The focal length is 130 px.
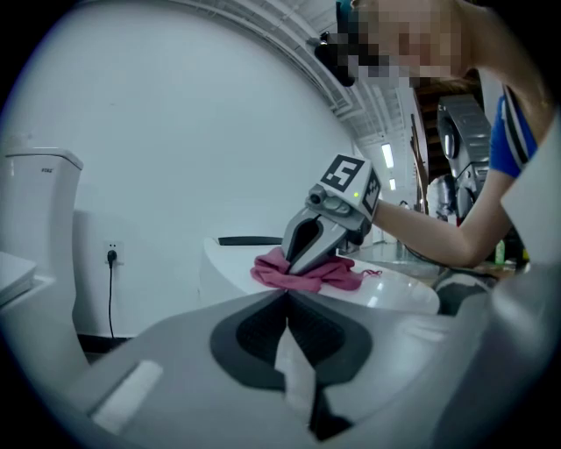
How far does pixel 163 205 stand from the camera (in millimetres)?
423

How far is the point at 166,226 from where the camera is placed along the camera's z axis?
1.406ft

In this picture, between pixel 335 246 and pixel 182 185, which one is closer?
pixel 335 246

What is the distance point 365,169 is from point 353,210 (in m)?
0.055

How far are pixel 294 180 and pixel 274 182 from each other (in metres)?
0.222

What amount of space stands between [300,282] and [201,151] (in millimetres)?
705

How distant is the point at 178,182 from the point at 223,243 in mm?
378

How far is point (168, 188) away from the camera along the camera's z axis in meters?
0.436

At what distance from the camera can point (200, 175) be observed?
0.536m

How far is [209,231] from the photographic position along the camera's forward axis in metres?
0.565

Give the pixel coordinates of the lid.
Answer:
(395,296)

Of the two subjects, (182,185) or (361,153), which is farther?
(361,153)

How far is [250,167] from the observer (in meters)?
0.732

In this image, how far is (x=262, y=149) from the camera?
795 millimetres

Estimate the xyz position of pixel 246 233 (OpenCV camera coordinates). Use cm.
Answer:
(-20.0, 5.1, 70.9)

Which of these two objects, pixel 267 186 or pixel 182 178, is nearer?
pixel 182 178

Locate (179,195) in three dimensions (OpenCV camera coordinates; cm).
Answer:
(-44.0, -12.5, 46.9)

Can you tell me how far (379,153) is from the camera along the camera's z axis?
114.25 inches

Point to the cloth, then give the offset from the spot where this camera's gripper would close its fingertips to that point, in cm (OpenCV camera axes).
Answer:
(308, 276), offset (2.7, 1.6, 5.8)
